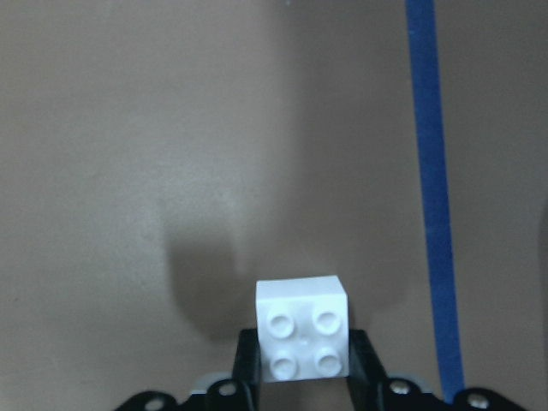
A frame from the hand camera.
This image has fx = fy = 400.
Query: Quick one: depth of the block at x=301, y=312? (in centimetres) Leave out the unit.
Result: 14.4
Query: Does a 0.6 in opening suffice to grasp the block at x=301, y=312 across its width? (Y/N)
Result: N
